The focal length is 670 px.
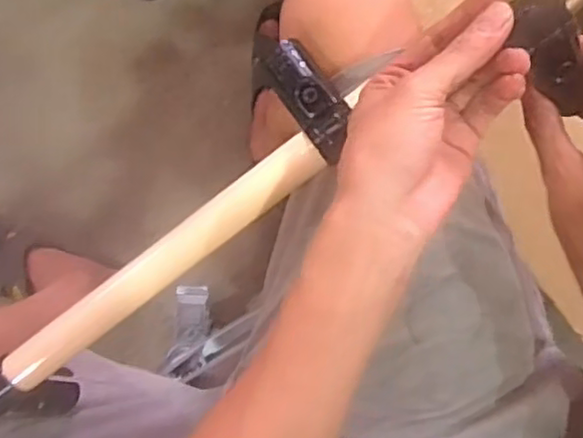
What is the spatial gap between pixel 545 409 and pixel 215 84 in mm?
651

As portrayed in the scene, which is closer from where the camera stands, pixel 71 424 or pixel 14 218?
pixel 71 424

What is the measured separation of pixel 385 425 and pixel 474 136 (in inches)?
7.78

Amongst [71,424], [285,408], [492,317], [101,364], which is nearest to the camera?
[285,408]

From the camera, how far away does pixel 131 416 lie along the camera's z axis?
52.1 cm

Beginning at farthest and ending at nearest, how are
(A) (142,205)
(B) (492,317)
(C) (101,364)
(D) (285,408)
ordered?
(A) (142,205) → (C) (101,364) → (B) (492,317) → (D) (285,408)

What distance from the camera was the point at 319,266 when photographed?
1.122 ft

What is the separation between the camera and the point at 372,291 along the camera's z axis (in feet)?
1.133

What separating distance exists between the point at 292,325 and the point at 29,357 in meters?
0.201

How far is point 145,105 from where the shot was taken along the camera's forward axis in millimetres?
951

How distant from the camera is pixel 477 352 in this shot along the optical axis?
1.467ft

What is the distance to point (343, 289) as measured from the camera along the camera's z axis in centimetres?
34.0

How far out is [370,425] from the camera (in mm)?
438

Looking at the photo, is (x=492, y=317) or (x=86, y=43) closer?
(x=492, y=317)

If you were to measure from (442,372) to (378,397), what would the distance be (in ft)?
0.153

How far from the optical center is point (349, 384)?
0.355 metres

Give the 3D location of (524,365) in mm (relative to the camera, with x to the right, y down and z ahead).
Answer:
(163, 103, 465)

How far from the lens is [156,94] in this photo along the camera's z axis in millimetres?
948

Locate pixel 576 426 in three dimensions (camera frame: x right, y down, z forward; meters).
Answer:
(0.194, 0.141, 0.450)

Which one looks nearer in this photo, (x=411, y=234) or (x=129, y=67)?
(x=411, y=234)

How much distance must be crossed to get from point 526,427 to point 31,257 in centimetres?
68.7

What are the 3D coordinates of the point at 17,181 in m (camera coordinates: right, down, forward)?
(-0.394, -0.054, 0.981)

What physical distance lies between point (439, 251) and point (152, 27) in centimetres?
64.1
